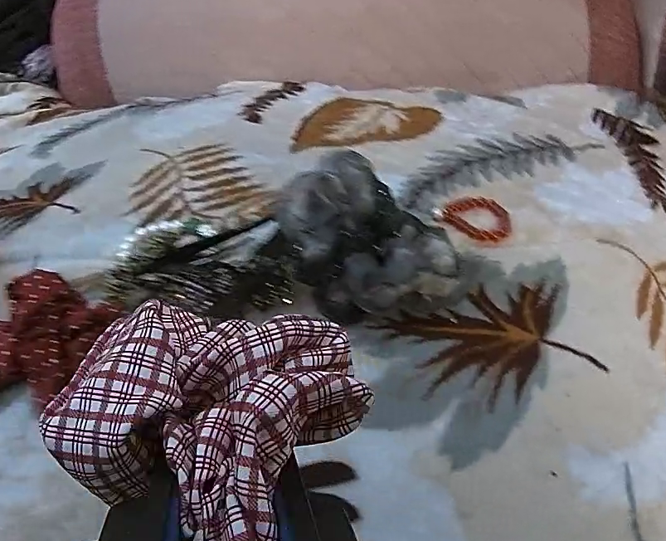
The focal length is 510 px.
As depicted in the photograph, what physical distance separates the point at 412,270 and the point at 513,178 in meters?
0.194

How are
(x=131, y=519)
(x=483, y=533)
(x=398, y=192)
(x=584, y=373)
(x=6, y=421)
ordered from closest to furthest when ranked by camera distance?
(x=131, y=519), (x=483, y=533), (x=6, y=421), (x=584, y=373), (x=398, y=192)

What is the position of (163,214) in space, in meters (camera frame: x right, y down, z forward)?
(-0.123, -0.043, 0.360)

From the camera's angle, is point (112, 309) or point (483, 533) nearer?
point (483, 533)

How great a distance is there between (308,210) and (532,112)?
366 millimetres

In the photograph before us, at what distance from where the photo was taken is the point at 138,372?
0.106 meters

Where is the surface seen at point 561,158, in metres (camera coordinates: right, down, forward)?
(0.210, -0.103, 0.422)

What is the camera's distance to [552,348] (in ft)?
0.859

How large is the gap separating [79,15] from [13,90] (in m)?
0.145

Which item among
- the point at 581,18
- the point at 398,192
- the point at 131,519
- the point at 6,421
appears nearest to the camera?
the point at 131,519

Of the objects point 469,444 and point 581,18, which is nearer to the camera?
point 469,444

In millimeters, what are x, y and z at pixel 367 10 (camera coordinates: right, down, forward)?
(55, -309, 553)

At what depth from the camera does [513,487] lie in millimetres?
198

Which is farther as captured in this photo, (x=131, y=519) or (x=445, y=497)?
(x=445, y=497)

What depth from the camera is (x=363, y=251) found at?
0.835ft

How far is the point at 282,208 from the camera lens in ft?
0.885

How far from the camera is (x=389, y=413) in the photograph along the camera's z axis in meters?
0.229

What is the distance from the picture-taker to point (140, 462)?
98mm

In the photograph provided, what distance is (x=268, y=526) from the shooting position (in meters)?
0.086

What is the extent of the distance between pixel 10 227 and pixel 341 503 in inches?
13.33

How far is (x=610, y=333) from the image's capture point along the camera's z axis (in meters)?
0.266

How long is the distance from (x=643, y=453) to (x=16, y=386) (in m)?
0.331

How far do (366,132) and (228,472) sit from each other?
1.313ft
